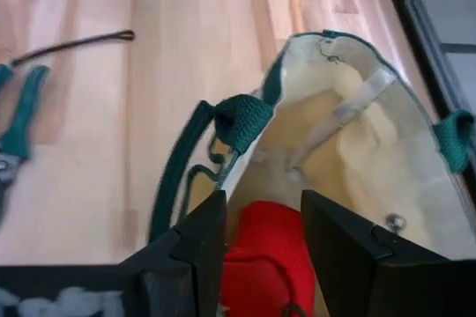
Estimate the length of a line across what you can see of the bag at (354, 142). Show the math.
Actual span ~ 14.9 cm
Opposite edges: (182, 132), (468, 149)
Span in the image = sqrt((468 - 182)**2 + (149 - 132)**2) = 287 px
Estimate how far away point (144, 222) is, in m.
0.242
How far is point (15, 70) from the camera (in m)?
0.270
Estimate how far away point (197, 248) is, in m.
0.064
